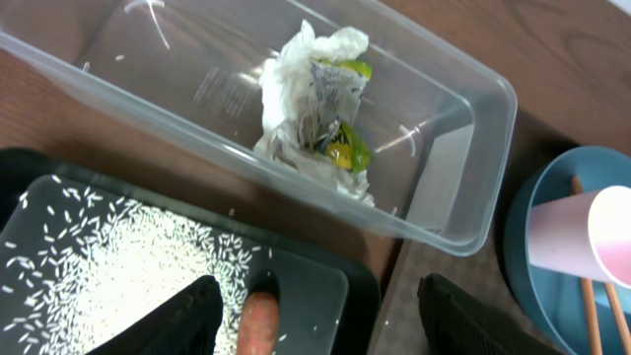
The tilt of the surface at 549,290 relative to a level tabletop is 1 deg.
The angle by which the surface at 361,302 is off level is 77 deg.
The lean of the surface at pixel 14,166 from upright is 10 deg.
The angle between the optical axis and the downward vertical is 18 deg.
